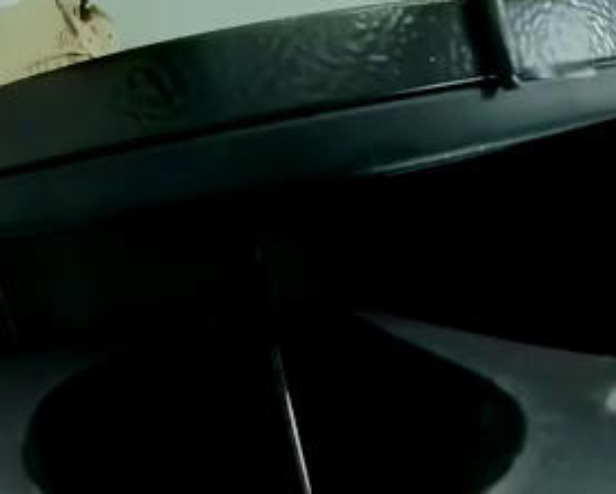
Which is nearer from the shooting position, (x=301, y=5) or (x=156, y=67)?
(x=156, y=67)

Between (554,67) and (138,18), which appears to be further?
(138,18)

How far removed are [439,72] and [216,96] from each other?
0.045 m

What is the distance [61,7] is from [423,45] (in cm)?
69.4

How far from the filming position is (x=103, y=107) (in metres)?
0.053

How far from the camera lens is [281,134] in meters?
0.060

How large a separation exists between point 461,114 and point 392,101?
16 millimetres

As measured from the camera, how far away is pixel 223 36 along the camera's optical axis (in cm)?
5.2

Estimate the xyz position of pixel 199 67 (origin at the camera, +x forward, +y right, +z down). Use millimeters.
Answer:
(54, -20, -32)

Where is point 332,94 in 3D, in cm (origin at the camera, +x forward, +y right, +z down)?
(5.9, 0.5, -2.8)

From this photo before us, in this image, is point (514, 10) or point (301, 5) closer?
point (514, 10)

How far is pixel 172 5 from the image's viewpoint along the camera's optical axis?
1.810 ft

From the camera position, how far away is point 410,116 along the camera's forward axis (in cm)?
6.3

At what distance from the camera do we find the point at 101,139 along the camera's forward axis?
0.182ft

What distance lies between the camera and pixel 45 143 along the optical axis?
0.054 metres

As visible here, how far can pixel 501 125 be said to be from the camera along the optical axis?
0.067m

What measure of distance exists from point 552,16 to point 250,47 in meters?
0.070

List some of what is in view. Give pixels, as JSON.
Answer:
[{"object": "thin shelf wire", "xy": [299, 448]}]
